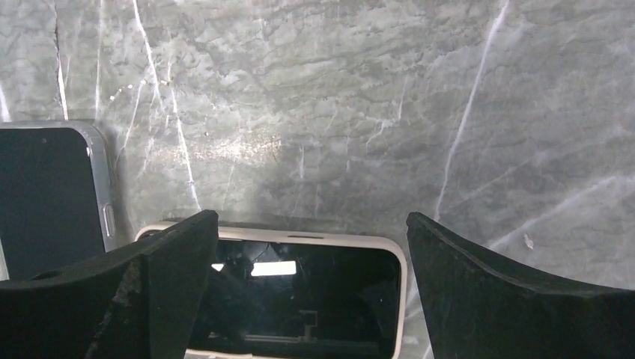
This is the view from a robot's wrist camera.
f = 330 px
How far do you reckon the spot at [470, 143] is from the spot at [28, 71] in cm? Roughly is fine.

25

distance from camera to the spot at [525, 212] in cm? Roughly is fine.

17

Find the distance between the spot at [341, 79] and the camera. Give it in cm. Roughly is fine.

17

Nearer to camera: the spot at [362, 122], or the spot at [17, 251]?

spot at [362, 122]

So how far away from us is the spot at [292, 281] in this picture in cm? Roughly is fine.

18

I want to know how far the spot at [292, 281] is from the spot at [362, 122]. Give it in cm. Roughly is fine.

9

